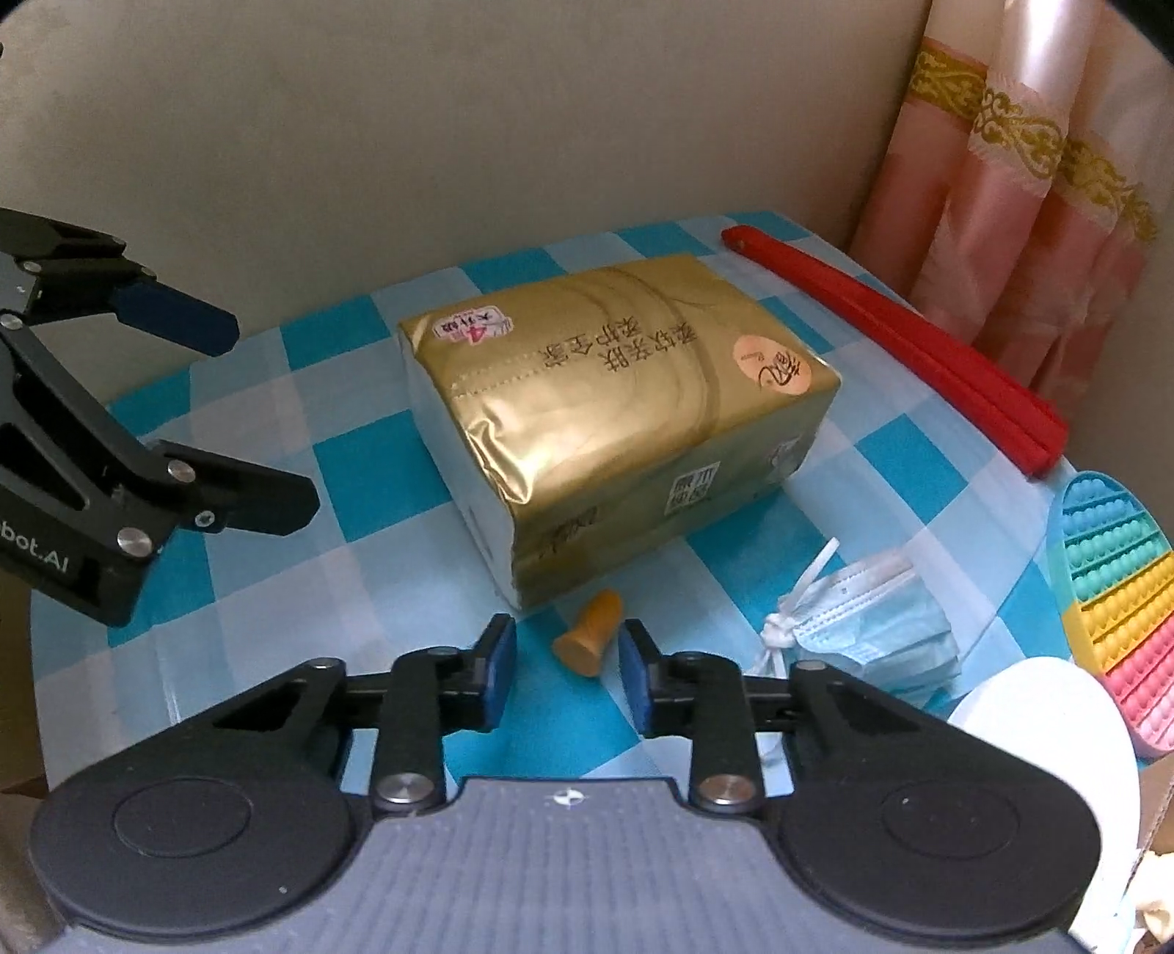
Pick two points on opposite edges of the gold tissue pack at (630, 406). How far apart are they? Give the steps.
True size ~ 10.7 cm
Edge pixels: (565, 275), (692, 530)
Size in the image = sqrt((692 - 565)**2 + (530 - 275)**2) = 285 px
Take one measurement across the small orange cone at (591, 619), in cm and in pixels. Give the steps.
True size ~ 2.9 cm
Edge pixels: (571, 670), (604, 589)
Size in the image = sqrt((604 - 571)**2 + (670 - 589)**2) = 87 px
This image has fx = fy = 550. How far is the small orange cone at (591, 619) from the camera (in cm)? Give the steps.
Depth = focal length * true size / size in the image = 550 * 2.9 / 87 = 18.3 cm
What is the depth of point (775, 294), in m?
0.321
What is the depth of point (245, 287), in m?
0.247
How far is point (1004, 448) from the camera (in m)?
0.258
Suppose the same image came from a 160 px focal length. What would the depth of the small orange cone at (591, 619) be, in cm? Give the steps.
Depth = focal length * true size / size in the image = 160 * 2.9 / 87 = 5.3 cm
